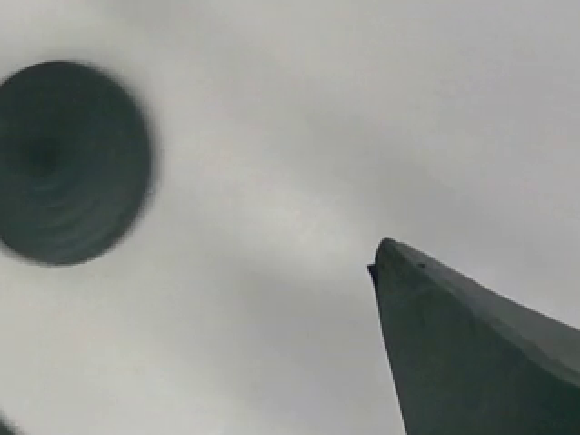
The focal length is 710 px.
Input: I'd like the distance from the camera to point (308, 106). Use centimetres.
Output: Approximately 35.8 centimetres.
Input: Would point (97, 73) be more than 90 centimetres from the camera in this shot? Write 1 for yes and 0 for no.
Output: 0
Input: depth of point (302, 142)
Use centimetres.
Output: I'd say 35.7 centimetres.
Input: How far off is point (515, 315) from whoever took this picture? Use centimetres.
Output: It's 10.8 centimetres away.
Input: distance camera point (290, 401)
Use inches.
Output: 13.9 inches, roughly.
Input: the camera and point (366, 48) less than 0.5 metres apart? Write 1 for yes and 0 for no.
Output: 1
